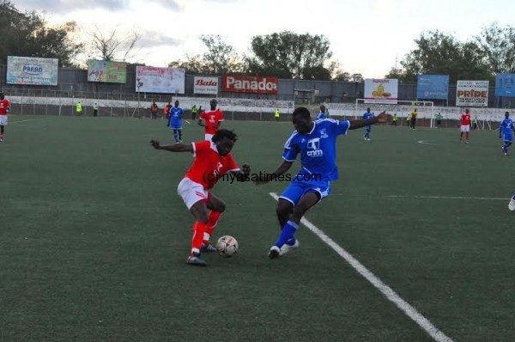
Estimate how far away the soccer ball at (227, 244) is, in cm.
706.2
